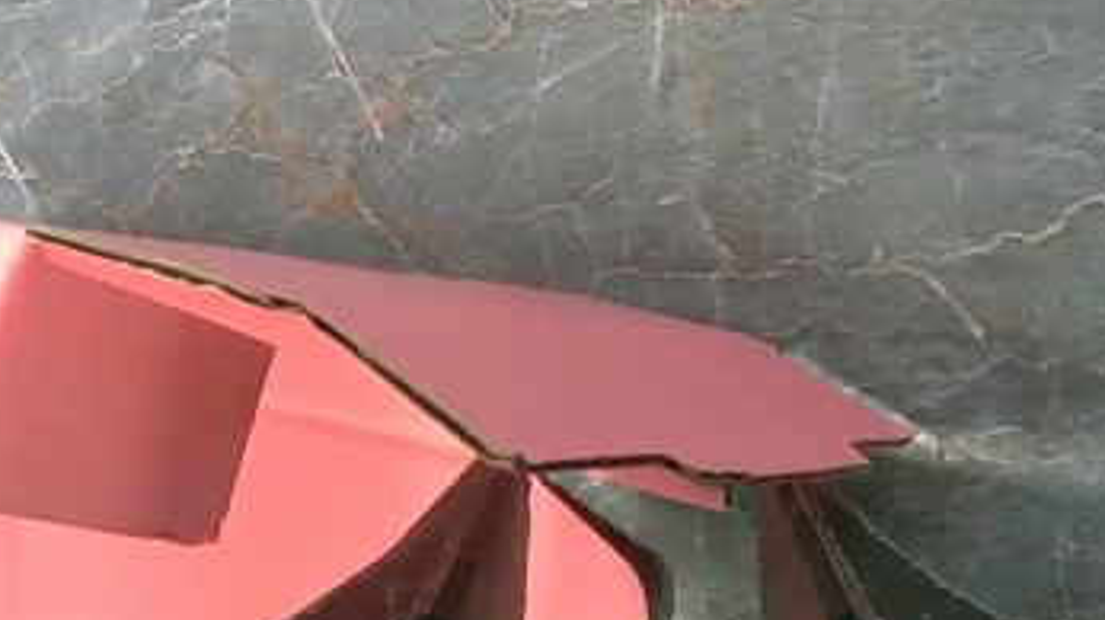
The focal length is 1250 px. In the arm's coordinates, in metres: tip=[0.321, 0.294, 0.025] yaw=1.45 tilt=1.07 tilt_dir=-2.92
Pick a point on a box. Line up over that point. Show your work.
Box: at (59, 381)
Spot straight below the gripper: (691, 484)
Gap right in the image ≈ -0.017 m
Gap up in the image ≈ 0.010 m
Image right, in the arm's axes = (cos(yaw), sin(yaw)) = (cos(1.45), sin(1.45)) = (0.121, 0.993)
Image up, in the arm's axes = (-sin(yaw), cos(yaw)) = (-0.993, 0.121)
Move = gap right · image right + gap up · image up = -0.017 · (0.121, 0.993) + 0.010 · (-0.993, 0.121) = (-0.012, -0.016) m
New position = tip + move = (0.321, 0.294) + (-0.012, -0.016) = (0.309, 0.278) m
Length of the move = √((-0.012)² + (-0.016)²) = 0.02000 m
Lined up to begin with (within 0.02 m)? 0.02000 ≥ 0.02, so no
